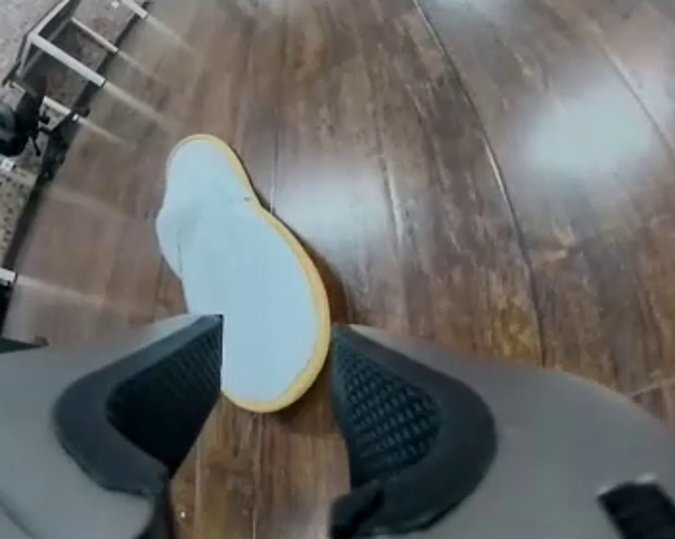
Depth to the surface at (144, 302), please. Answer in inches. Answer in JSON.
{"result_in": 13.8}
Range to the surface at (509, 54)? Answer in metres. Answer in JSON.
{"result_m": 0.169}
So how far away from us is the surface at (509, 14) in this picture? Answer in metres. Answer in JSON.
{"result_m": 0.169}
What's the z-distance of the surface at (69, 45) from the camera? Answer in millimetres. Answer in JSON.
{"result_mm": 1837}
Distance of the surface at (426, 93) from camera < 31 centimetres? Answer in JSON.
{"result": true}
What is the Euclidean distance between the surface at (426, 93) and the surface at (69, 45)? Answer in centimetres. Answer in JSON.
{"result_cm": 430.6}
